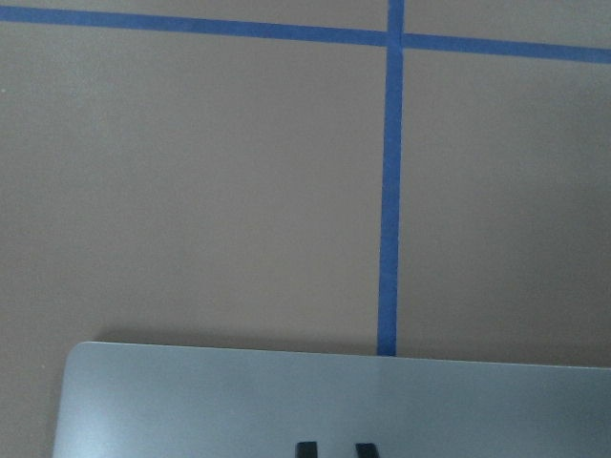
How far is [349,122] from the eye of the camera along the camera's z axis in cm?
25.3

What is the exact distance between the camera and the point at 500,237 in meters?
0.244

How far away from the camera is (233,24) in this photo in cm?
26.1

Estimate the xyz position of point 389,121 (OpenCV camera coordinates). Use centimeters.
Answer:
(4.8, -6.3, 25.4)

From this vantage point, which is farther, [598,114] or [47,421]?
[598,114]

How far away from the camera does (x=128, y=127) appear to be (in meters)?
0.249

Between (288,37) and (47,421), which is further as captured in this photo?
(288,37)

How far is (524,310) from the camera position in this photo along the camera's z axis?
0.778 ft

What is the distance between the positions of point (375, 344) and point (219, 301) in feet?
0.281

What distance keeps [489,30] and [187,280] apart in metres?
0.229

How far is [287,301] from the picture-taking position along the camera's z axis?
0.235 m

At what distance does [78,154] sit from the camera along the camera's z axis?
24.6 centimetres

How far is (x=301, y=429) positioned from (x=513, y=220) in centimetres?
15.8

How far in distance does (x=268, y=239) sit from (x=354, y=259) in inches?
1.88

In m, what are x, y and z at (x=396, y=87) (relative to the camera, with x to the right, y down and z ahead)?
(0.053, -0.083, 0.258)

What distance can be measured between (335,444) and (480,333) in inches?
3.72

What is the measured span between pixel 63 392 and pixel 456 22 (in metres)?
0.296

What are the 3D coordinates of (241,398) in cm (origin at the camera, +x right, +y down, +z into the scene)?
(-3.1, 8.2, 21.6)

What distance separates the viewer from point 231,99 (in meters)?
0.254

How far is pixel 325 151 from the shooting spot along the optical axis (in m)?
0.250

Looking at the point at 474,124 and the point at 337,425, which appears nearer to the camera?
the point at 337,425
